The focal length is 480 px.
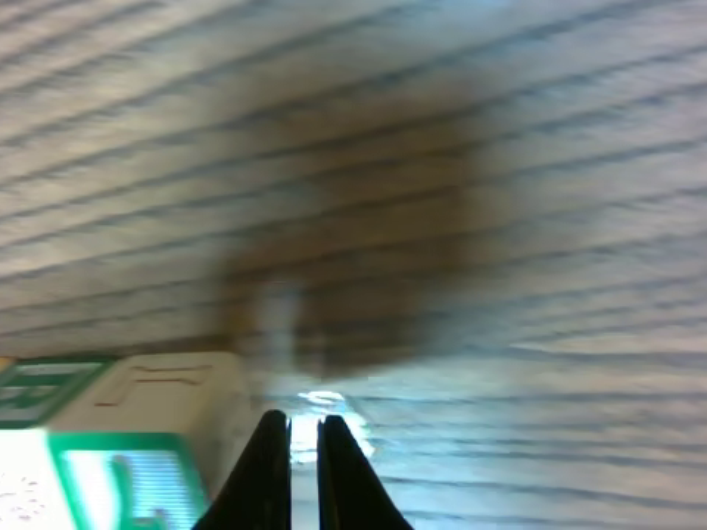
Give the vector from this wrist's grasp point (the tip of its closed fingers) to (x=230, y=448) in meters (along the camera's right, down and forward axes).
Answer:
(-0.018, 0.004, 0.004)

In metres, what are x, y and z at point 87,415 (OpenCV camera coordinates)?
(-0.052, 0.029, 0.089)

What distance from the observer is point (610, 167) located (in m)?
0.092

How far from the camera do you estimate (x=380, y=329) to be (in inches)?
4.15

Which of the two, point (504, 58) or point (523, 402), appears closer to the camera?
point (504, 58)

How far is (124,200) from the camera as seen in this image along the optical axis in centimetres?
10.1

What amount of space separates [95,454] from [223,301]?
1.54 inches

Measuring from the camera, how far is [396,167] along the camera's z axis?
9.5 cm

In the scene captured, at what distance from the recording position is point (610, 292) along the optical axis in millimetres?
99

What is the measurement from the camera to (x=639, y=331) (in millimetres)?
101

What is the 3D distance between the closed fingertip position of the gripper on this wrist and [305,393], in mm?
18

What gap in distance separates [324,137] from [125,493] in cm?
7.8

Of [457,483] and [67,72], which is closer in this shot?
[67,72]

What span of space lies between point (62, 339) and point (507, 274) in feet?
0.347

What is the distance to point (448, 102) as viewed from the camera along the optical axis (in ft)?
0.297

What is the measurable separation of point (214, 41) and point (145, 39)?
1.4cm

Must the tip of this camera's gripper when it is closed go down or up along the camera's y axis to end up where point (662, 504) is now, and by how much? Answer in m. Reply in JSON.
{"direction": "down", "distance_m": 0.020}

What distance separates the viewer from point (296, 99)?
0.092 m

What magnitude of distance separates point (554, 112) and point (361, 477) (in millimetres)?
72

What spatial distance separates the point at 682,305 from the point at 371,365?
0.063m

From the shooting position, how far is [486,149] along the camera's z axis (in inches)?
3.65

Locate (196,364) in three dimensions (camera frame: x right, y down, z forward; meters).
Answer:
(-0.036, 0.023, 0.106)

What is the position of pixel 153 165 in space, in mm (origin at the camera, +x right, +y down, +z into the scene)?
(-42, -21, 98)

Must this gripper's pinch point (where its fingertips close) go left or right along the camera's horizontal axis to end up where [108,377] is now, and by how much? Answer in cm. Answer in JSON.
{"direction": "left", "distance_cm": 4.7}
